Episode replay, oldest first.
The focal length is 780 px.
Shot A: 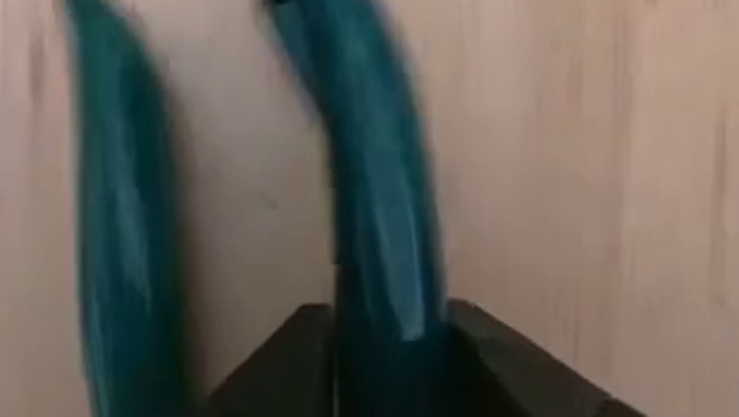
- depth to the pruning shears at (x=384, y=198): 96 millimeters
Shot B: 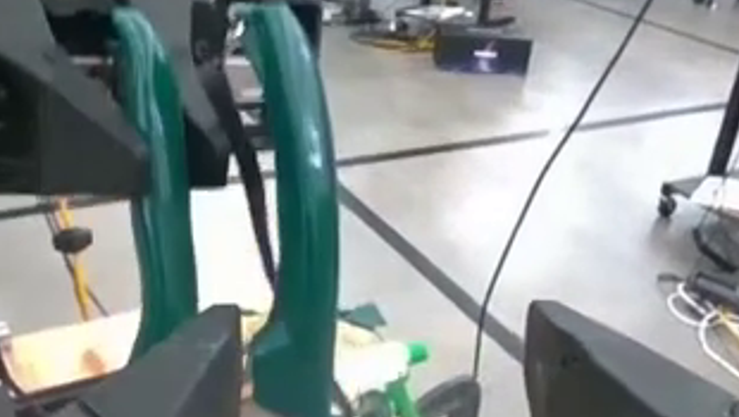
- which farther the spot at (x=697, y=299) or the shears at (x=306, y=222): the spot at (x=697, y=299)
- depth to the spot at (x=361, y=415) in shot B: 515 millimeters
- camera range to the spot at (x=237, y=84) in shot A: 110 millimeters
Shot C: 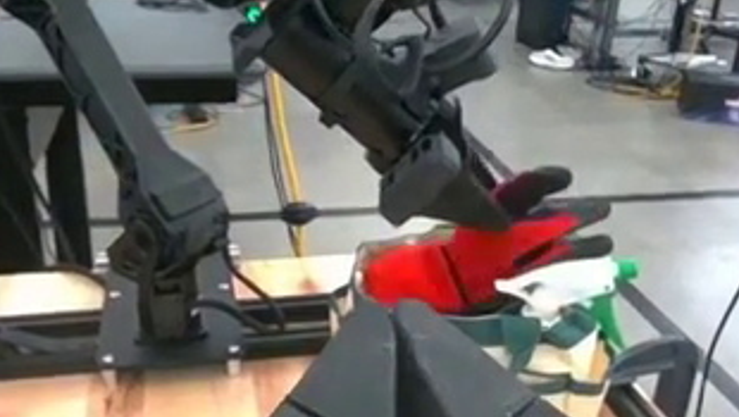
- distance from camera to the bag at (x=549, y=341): 519 millimeters
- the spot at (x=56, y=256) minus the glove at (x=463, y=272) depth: 639 millimeters
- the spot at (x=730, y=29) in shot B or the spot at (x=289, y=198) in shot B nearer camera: the spot at (x=289, y=198) in shot B
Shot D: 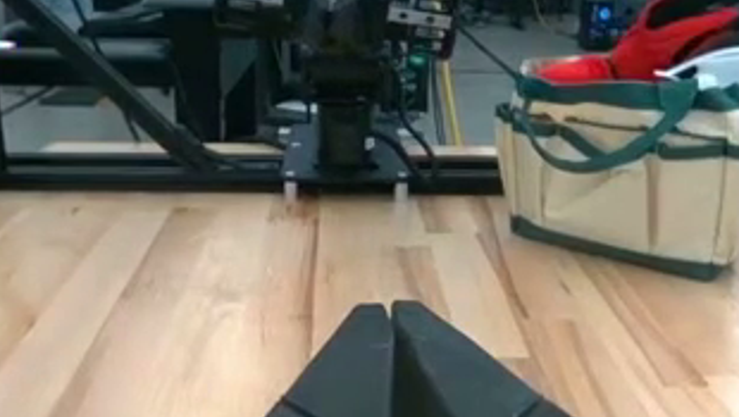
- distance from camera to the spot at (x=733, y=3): 594 millimeters
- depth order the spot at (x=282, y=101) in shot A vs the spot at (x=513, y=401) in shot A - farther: the spot at (x=282, y=101) in shot A
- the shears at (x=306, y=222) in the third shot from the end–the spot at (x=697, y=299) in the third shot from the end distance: 2660 millimeters
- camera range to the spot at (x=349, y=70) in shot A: 97 millimeters
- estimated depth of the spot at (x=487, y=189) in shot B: 3209 millimeters
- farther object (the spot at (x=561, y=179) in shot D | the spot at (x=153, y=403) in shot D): the spot at (x=561, y=179) in shot D
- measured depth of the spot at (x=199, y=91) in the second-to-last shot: 1081 millimeters
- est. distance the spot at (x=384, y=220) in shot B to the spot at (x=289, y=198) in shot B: 2737 millimeters
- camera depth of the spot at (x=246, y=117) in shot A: 110 millimeters
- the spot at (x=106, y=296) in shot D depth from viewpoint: 538 millimeters
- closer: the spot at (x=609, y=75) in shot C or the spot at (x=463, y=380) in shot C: the spot at (x=463, y=380) in shot C
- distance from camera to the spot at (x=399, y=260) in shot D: 613 millimeters
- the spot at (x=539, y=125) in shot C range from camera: 4078 millimeters
